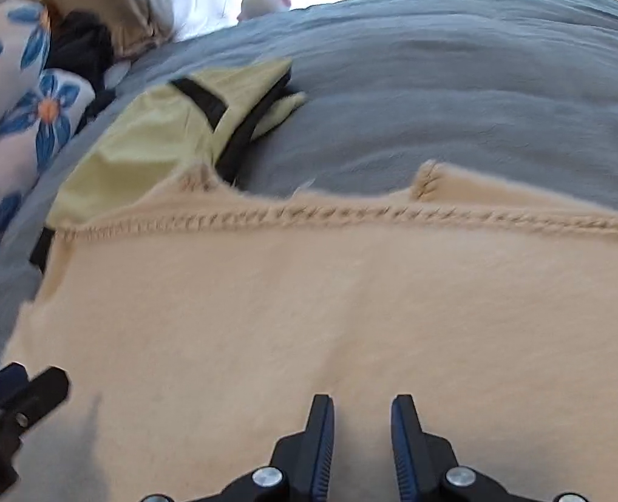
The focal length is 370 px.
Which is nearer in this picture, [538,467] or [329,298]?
[538,467]

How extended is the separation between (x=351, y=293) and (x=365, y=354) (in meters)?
0.03

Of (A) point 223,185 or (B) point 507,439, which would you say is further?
(A) point 223,185

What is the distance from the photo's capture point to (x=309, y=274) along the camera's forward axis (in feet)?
0.59

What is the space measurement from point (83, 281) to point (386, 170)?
0.25 metres

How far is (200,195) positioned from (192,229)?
0.117ft

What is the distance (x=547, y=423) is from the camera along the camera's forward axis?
0.336 ft

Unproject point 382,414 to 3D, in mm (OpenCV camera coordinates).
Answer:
(26, 59, 123)

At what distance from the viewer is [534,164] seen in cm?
23.2

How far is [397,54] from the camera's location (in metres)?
0.42

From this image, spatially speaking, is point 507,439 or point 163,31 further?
point 163,31

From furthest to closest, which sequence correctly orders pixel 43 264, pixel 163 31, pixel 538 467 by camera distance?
1. pixel 163 31
2. pixel 43 264
3. pixel 538 467

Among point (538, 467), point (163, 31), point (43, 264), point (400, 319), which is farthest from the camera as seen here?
point (163, 31)

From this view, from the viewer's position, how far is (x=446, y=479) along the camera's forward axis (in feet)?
0.22

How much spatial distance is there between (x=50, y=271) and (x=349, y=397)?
308 millimetres

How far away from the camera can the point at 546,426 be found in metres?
0.10

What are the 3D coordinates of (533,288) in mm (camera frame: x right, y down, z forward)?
(99, 14, 142)

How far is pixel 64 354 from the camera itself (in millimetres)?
209

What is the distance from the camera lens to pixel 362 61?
1.413 feet

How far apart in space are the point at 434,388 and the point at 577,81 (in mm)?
395

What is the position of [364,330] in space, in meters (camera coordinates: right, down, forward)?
(0.023, 0.033, 0.149)

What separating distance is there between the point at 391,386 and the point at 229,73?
1.417 feet

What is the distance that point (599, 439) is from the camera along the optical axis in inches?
3.57
